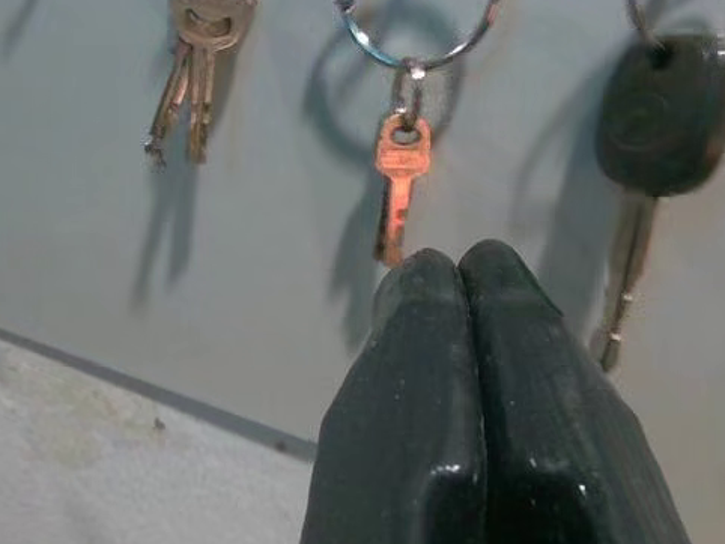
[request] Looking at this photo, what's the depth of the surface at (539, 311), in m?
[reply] I'd estimate 0.076 m.
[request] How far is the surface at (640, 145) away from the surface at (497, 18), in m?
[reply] Around 0.044 m.
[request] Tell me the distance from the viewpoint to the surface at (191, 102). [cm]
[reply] Somewhere near 17.5 cm.
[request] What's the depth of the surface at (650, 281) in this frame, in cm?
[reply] I'd estimate 13.9 cm.
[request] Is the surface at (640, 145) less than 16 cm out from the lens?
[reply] yes
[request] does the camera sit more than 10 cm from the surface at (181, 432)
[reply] yes
